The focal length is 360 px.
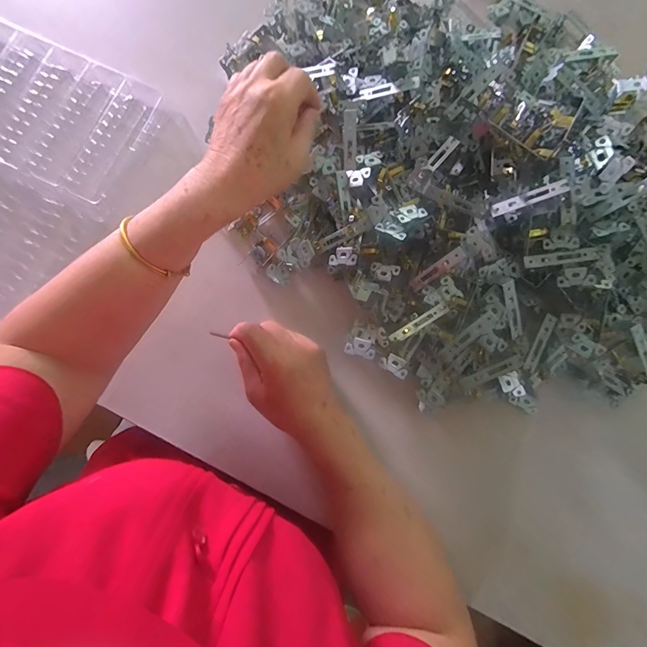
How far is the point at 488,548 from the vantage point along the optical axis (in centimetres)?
42.4

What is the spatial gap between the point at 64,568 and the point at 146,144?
1.531ft

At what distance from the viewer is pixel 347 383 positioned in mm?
431

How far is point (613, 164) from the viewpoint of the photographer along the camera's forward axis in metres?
0.322

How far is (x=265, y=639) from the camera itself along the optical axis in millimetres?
213

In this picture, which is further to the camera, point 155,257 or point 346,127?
point 346,127

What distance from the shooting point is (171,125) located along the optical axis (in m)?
0.470

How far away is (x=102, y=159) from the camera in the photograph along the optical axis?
46.2 cm

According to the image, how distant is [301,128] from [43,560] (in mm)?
360

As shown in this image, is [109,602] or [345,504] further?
[345,504]

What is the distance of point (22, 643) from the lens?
6.94 inches

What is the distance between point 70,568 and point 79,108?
53.0 centimetres

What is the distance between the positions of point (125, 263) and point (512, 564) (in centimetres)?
50.3

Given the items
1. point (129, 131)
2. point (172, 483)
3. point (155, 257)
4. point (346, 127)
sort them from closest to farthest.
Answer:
point (172, 483) < point (155, 257) < point (346, 127) < point (129, 131)

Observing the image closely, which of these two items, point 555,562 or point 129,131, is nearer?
point 555,562

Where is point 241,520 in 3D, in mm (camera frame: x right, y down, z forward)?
(-62, 148, 270)

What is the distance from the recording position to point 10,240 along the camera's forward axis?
442mm

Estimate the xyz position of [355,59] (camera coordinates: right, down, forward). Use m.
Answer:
(0.040, -0.325, 0.440)

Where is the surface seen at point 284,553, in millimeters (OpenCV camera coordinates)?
(-29, 169, 264)

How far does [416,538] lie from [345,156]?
400mm

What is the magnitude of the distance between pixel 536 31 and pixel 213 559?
0.686m

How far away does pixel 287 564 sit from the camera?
0.257 m

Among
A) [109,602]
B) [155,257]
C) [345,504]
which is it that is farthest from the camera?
[345,504]
